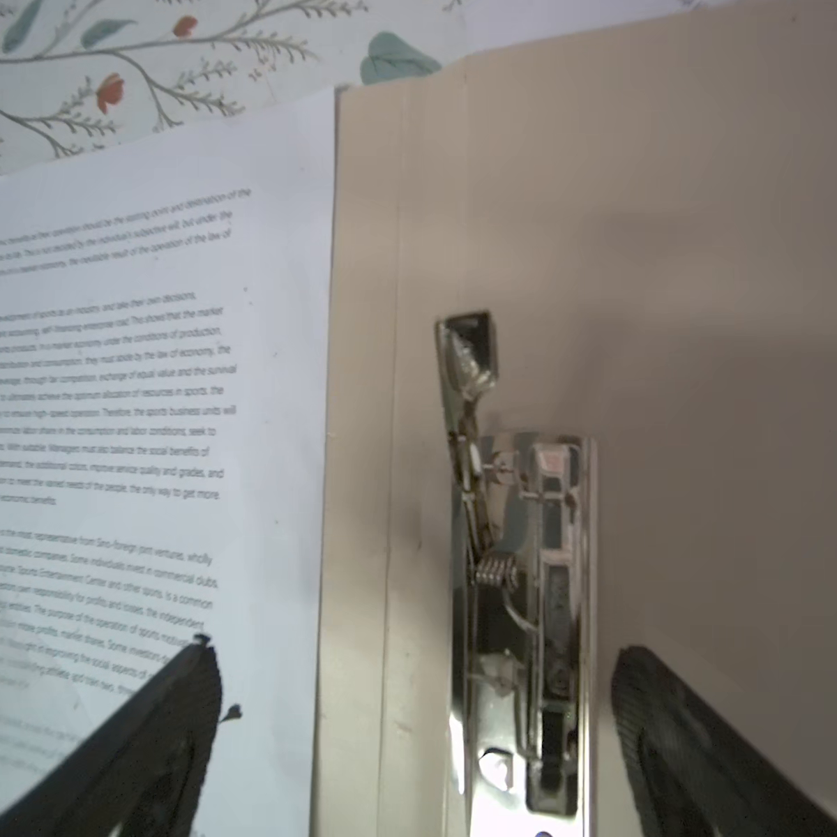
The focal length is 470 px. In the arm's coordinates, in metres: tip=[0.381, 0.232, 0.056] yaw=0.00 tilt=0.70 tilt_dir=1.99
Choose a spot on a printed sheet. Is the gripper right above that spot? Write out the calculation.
Printed sheet: at (130, 405)
Going straight down, the gripper lands at: (450, 630)
Gap right in the image ~ -0.120 m
Gap up in the image ~ 0.064 m
Image right, in the arm's axes = (cos(yaw), sin(yaw)) = (cos(0.00), sin(0.00)) = (1.000, 0.000)
Image up, in the arm's axes = (-sin(yaw), cos(yaw)) = (0.000, 1.000)
Move = gap right * image right + gap up * image up = -0.120 * (1.000, 0.000) + 0.064 * (0.000, 1.000) = (-0.120, 0.064) m
New position = tip + move = (0.381, 0.232) + (-0.120, 0.064) = (0.261, 0.296) m
Length of the move = sqrt((-0.120)**2 + 0.064**2) = 0.136 m
Lined up (within 0.02 m)? 0.136 >= 0.02, so no
